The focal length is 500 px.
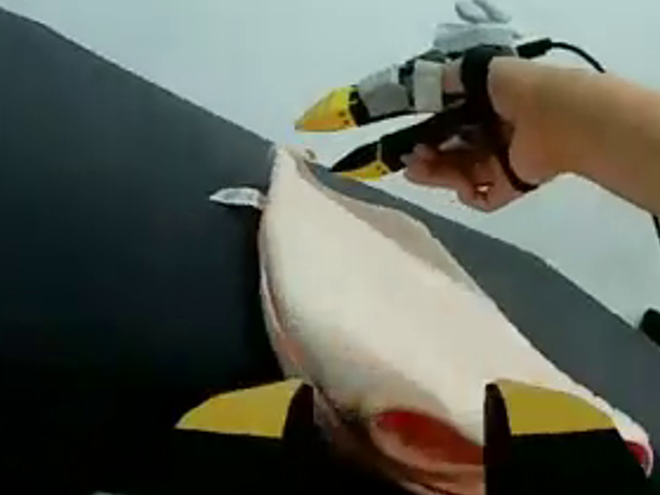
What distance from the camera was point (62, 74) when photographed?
45.4 centimetres

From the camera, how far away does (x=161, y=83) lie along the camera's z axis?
68.8 centimetres

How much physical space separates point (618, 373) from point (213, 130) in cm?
55.4

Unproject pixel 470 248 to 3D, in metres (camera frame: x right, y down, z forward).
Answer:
(0.205, 0.004, 0.718)

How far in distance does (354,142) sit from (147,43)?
0.368 meters

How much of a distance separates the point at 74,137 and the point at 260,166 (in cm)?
25.1

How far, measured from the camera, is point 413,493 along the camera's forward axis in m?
0.174

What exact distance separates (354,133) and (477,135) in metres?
0.471

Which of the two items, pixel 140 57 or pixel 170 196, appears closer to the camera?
pixel 170 196

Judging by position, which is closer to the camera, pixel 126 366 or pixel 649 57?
pixel 126 366

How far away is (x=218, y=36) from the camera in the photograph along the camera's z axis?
678 millimetres

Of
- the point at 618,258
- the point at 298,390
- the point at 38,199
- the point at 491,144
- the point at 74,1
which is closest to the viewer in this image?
the point at 298,390

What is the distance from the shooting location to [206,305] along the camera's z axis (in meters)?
0.243

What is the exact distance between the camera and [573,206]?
96.7 centimetres

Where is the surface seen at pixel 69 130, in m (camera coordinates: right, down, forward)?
(-0.202, -0.080, 0.339)

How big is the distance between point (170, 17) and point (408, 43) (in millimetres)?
381

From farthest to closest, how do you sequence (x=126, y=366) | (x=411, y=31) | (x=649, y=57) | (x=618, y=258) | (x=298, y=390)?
1. (x=618, y=258)
2. (x=649, y=57)
3. (x=411, y=31)
4. (x=126, y=366)
5. (x=298, y=390)

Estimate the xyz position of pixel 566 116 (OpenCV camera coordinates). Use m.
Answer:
(0.136, -0.073, 0.257)

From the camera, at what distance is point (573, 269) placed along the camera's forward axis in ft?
3.446

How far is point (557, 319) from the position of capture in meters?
0.565

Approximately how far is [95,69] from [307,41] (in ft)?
1.066

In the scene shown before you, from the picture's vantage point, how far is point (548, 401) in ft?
0.321

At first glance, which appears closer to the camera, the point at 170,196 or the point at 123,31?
the point at 170,196
